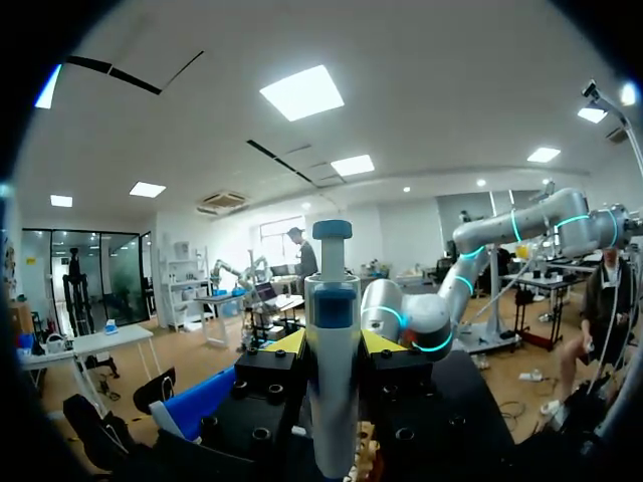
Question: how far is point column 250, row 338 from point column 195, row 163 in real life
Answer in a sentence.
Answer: A straight line from point column 195, row 163 to point column 250, row 338 would be 2.59 m long.

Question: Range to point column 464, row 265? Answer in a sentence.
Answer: The distance from the camera to point column 464, row 265 is 0.58 m.

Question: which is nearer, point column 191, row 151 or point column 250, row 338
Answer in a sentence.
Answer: In the depth comparison of point column 191, row 151 and point column 250, row 338, the closer one is point column 191, row 151.

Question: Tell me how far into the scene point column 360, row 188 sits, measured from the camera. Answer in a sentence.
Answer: Point column 360, row 188 sits 4.16 m from the camera.

